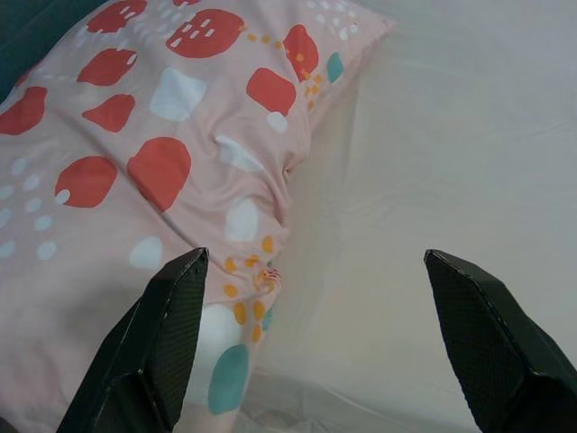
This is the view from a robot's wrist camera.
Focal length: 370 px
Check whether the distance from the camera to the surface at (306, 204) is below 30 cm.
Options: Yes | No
No
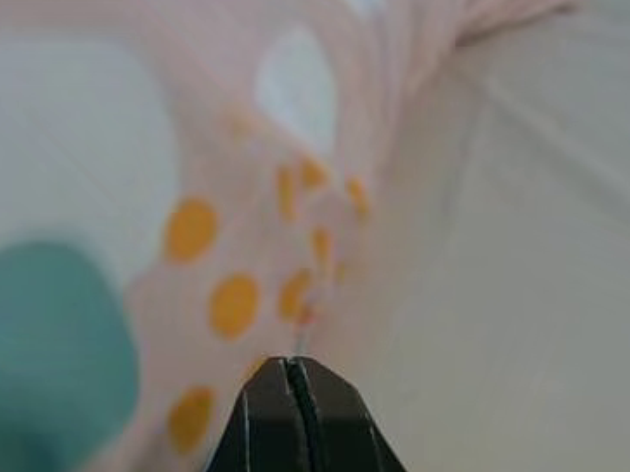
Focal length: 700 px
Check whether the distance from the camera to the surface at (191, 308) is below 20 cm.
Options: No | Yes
Yes
